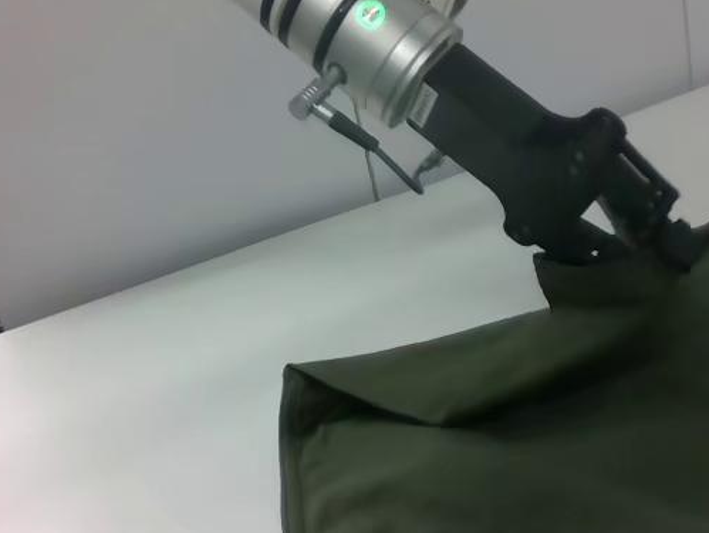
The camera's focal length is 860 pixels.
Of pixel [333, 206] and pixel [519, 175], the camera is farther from pixel [333, 206].
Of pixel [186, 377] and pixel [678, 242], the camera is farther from pixel [186, 377].
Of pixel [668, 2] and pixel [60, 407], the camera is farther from pixel [668, 2].
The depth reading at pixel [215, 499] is 18.5 inches.
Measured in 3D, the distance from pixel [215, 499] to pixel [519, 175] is 9.6 inches.
